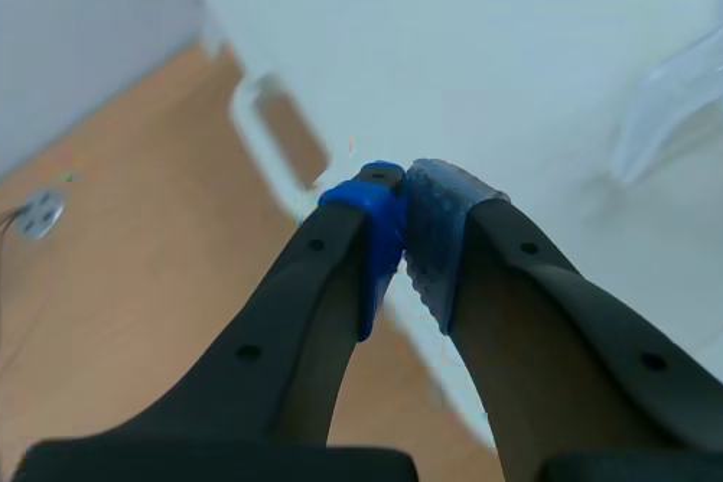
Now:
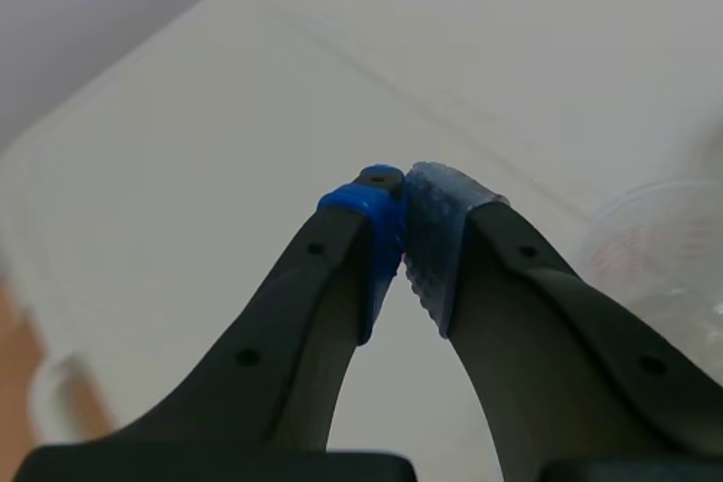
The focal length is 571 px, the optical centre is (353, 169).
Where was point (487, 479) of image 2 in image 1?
[603, 168]
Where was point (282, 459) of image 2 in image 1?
on the gripper
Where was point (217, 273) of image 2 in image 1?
[382, 22]
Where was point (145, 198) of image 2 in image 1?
out of view
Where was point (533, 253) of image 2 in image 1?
on the gripper
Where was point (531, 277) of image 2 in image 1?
on the gripper
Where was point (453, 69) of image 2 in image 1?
out of view
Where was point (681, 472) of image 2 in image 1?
on the gripper
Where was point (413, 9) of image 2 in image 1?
out of view
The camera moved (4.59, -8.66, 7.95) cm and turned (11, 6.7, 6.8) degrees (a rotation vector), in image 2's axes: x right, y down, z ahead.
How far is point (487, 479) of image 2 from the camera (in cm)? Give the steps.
In image 1: (603, 168)
Lens distortion: small
Corrected for the turn = (603, 168) rotated by (-11, -6.7, -6.8) degrees = (534, 251)
Disparity in y = 251 − 479 = -228 px
Pixels from centre = 251 − 169 = 82 px
Depth = (focal length × move down − pixels from centre × move ahead) / disparity = (571 × (-8.66) − 82 × 7.95) / (-228) = (-4944.86 − 651.9) / (-228) = -5596.76 / (-228) = 24.5 cm
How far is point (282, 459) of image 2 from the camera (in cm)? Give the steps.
In image 1: it moves with the camera, so can't triangulate
Depth ≈ 3.9 cm
